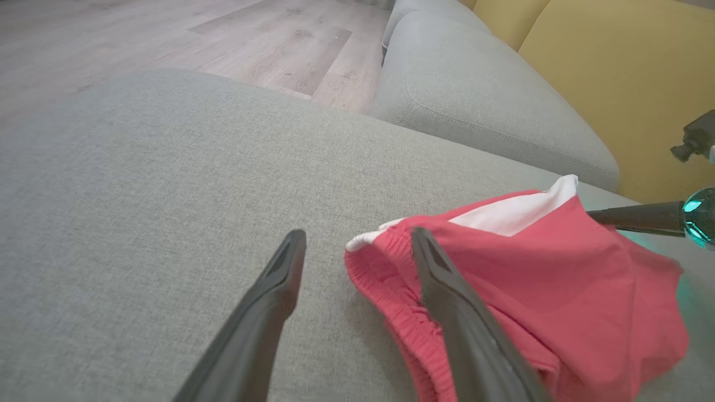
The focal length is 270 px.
Does point (87, 237) or point (300, 17) sit farther from the camera? -> Point (300, 17).
Of point (339, 297) and point (428, 24), which sits deeper in the scene? -> Point (428, 24).
Could you tell me how far apart point (401, 167) and point (339, 297) really are? [inches] -> 6.4 in.
Which of the two, point (543, 358) or point (401, 167), is further from the camera? -> Point (401, 167).
Camera-to-point (587, 262) range? [inches] -> 6.4 in.
How much is the distance from point (428, 24) to point (587, 262)? [inches] -> 45.5 in.
Taking depth into account, what's the distance between point (300, 17) and point (543, 358)? [inches] -> 95.9 in.
